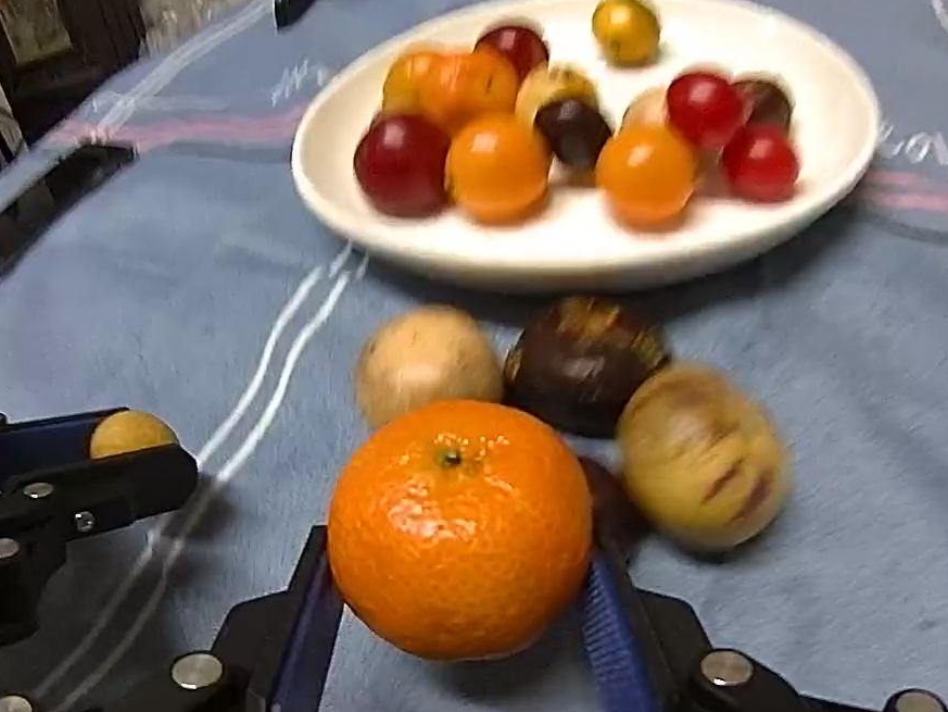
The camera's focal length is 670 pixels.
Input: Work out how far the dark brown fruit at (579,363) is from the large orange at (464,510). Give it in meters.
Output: 0.088 metres.
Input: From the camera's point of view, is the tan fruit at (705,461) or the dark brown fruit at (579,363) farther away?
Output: The dark brown fruit.
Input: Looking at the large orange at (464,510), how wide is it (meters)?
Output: 0.043 metres.
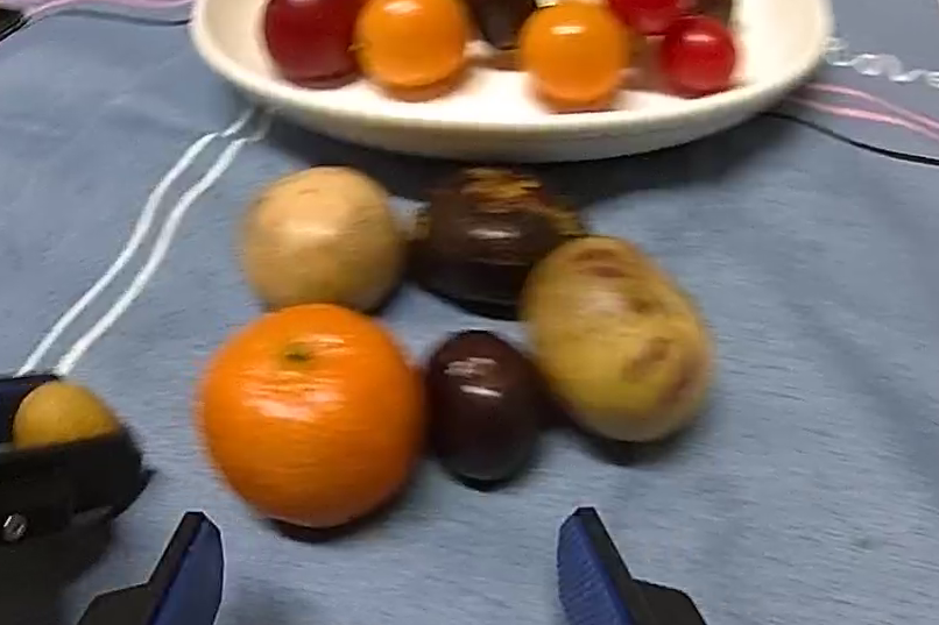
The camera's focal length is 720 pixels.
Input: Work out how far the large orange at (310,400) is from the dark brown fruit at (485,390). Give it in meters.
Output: 0.036 metres.
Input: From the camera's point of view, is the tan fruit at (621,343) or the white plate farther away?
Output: The white plate.
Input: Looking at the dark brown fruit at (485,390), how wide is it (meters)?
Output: 0.024 metres.
